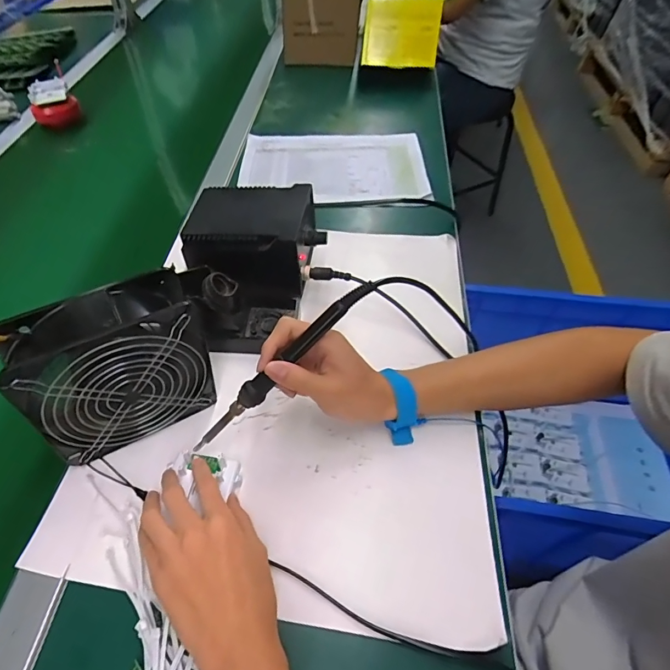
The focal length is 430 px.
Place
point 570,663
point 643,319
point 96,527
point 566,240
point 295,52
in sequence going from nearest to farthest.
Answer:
point 96,527, point 570,663, point 643,319, point 295,52, point 566,240

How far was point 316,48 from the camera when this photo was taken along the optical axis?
3.168ft

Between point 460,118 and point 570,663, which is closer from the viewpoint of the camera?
point 570,663

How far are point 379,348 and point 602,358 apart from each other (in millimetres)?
213

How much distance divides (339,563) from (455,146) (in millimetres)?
1688

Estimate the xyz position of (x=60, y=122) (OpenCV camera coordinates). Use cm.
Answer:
(-52.8, -40.3, 78.2)

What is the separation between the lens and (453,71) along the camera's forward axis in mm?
1359

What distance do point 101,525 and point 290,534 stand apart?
0.165 metres

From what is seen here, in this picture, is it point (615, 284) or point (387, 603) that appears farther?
point (615, 284)

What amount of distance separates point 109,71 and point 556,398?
51.15 inches

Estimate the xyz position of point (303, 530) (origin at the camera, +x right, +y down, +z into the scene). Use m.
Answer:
(-0.029, 0.168, 0.349)

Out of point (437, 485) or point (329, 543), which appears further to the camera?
point (437, 485)

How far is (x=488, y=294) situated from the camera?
80.8 cm

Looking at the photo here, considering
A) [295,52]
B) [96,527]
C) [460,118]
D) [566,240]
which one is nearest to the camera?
[96,527]

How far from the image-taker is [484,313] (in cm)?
82.3

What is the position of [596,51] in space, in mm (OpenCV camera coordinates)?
(1115, -1224, 2149)

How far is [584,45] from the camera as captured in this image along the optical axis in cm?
226.2

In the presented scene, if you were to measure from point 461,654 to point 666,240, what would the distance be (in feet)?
5.112

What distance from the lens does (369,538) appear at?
352 mm

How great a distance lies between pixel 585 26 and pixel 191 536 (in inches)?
109.77

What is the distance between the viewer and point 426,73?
88.1cm

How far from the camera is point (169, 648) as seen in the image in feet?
0.924

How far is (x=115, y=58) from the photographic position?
1.129 metres
